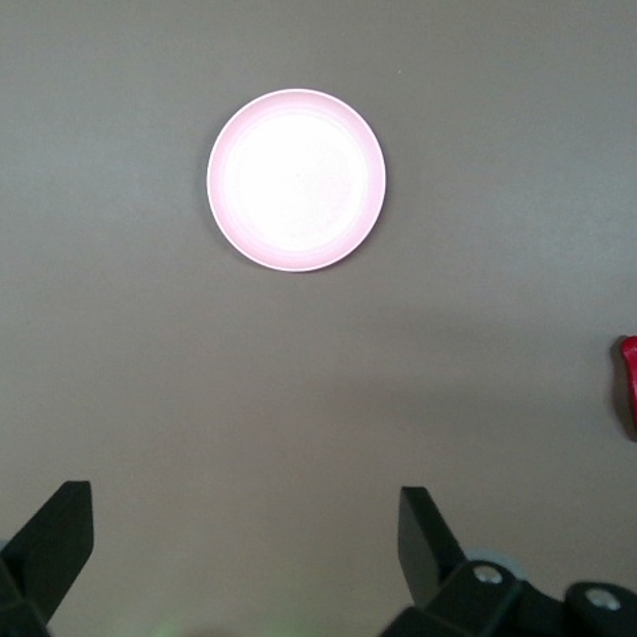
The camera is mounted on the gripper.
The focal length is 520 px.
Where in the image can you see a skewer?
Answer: I'd need a view that shows the skewer, and this one doesn't.
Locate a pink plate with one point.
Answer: x=296, y=181
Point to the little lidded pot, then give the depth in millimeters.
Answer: I can't see the little lidded pot here.
